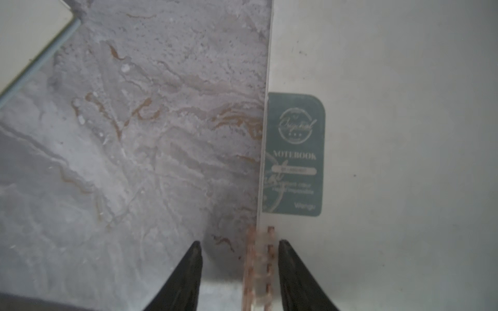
Q: lateral offset of the white notebook near (379,180) from the end effector's fingertips. Report lengths in cm. Roughly is fine.
Answer: Right by 8 cm
wrist view, fingers at the white notebook near (379,180), up or down?
Answer: Up
What's the approach-axis offset to the white notebook near (379,180) from the fingertips (cm)? Roughly is fine.
Answer: 2 cm
